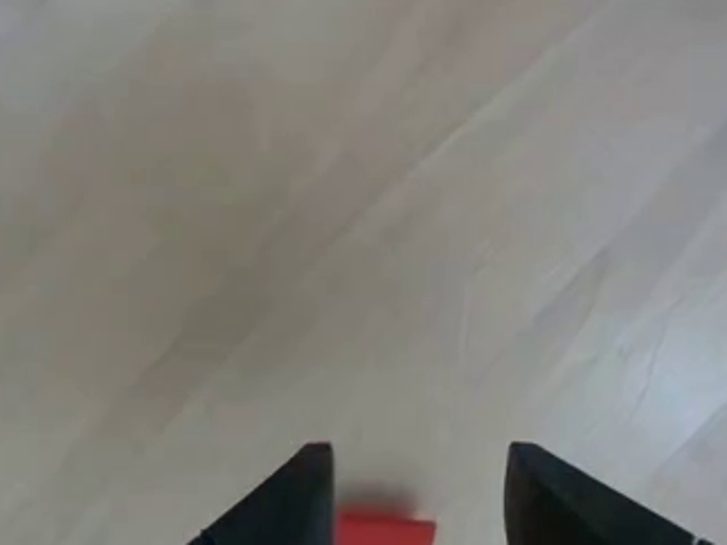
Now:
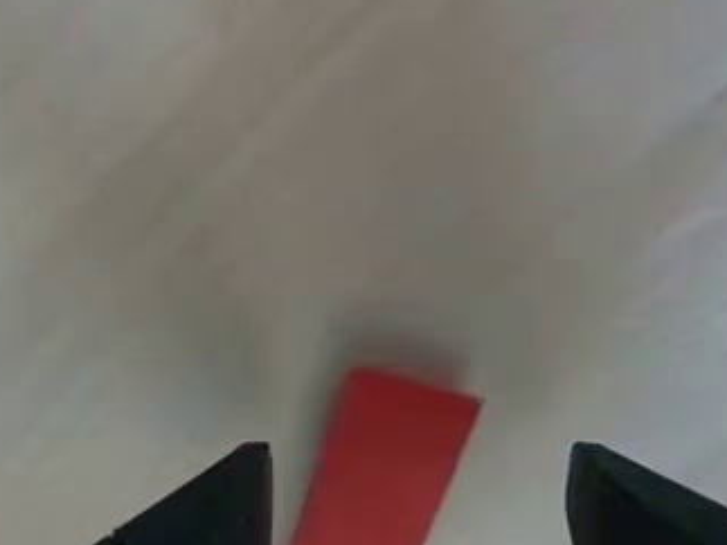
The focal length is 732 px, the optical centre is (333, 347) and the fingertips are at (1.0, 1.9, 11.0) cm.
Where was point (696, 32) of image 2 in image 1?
[553, 240]
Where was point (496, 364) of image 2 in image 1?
[440, 490]
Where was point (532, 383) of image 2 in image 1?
[467, 501]
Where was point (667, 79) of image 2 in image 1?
[537, 273]
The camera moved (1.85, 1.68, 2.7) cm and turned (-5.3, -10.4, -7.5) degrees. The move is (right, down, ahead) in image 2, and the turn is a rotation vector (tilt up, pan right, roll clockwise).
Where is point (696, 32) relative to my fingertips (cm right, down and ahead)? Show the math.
Match in image 1: (553, 240)
Lens distortion: small
With the camera's turn undone = (553, 240) rotated by (5.3, 10.4, 7.5) degrees = (732, 200)
Shift in y = 200 − 32 = 168 px
Pixels from centre = 200 − 347 = -147 px
Depth = (focal length × move down − pixels from centre × move ahead) ÷ shift = (732 × 1.68 − (-147) × 2.7) ÷ 168 = (1229.76 − (-396.9)) ÷ 168 = 1626.66 ÷ 168 = 9.7 cm
Right of the camera = (x − centre x) × depth ÷ focal length = (696 − 333) × 9.7 ÷ 732 = 4.8 cm
Down from the camera = (y − centre y) × depth ÷ focal length = (32 − 347) × 9.7 ÷ 732 = -4.2 cm
From the fingertips = (right, down, depth) − fingertips = (4.8, -4.2, 9.7) − (1.0, 1.9, 11.0) = (3.8, -6.1, -1.3) cm
Between the fingers? no
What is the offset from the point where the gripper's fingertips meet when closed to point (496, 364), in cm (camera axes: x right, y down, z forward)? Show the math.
Match in image 1: (440, 490)
Lens distortion: small
With the camera's turn undone = (440, 490) rotated by (5.3, 10.4, 7.5) degrees = (562, 447)
Shift in y = 447 − 364 = 83 px
Pixels from centre = 447 − 347 = 100 px
Depth = (focal length × move down − pixels from centre × move ahead) ÷ shift = (732 × 1.68 − 100 × 2.7) ÷ 83 = (1229.76 − 270) ÷ 83 = 959.76 ÷ 83 = 11.6 cm
Right of the camera = (x − centre x) × depth ÷ focal length = (496 − 333) × 11.6 ÷ 732 = 2.6 cm
Down from the camera = (y − centre y) × depth ÷ focal length = (364 − 347) × 11.6 ÷ 732 = 0.3 cm
From the fingertips = (right, down, depth) − fingertips = (2.6, 0.3, 11.6) − (1.0, 1.9, 11.0) = (1.6, -1.6, 0.6) cm
Between the fingers? maybe
